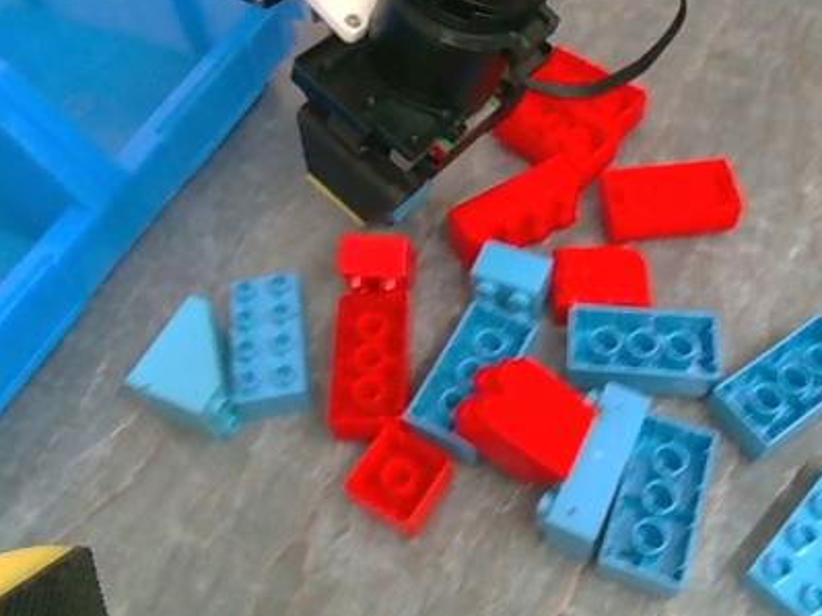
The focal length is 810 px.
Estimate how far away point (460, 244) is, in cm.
39.1
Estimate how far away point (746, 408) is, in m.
0.338
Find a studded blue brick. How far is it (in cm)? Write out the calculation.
Position in the image: (649, 540)
Edges: (636, 589), (681, 426)
Size in pixels = √((681 − 636)² + (589 − 426)²) = 169 px
Real size ≈ 6.6 cm
Distance = focal length × real size ÷ size in pixels = 810 × 6.6 ÷ 169 = 31.6 cm
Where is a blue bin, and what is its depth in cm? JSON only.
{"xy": [46, 58], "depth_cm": 50.0}
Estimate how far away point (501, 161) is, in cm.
44.1
